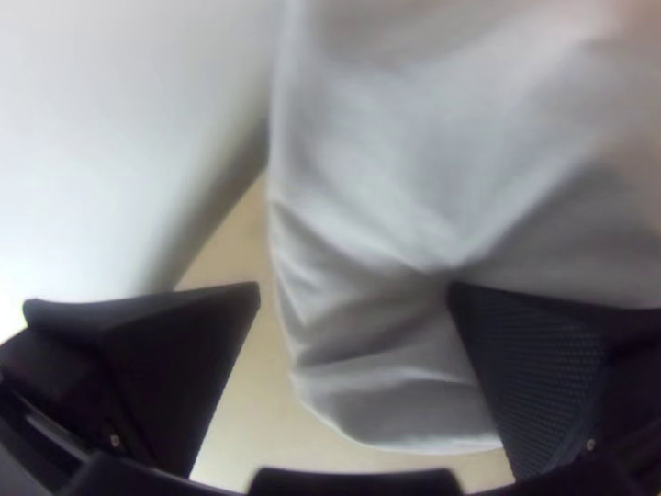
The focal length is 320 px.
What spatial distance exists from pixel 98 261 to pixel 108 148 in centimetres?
29.6

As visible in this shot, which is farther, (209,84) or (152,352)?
(209,84)

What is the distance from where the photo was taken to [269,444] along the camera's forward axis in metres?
0.31

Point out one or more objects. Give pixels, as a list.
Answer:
- creased white cloth (375, 211)

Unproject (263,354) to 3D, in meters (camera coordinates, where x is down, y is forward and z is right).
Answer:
(0.108, 0.303, -0.068)

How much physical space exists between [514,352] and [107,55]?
42.7cm

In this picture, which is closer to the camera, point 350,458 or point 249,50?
point 350,458

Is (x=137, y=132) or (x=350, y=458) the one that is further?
(x=137, y=132)

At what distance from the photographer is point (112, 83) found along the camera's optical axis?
0.911 feet

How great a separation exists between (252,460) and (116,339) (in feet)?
1.29

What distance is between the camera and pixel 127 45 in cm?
24.9

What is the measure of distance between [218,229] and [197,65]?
0.22 m

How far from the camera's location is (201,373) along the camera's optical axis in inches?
2.98

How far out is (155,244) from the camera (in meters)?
0.60

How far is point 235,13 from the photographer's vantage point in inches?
11.48

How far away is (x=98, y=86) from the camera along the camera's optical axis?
0.882ft

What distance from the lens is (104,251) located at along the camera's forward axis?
1.707 ft

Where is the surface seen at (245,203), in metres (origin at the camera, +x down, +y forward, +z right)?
(-0.043, 0.308, -0.086)
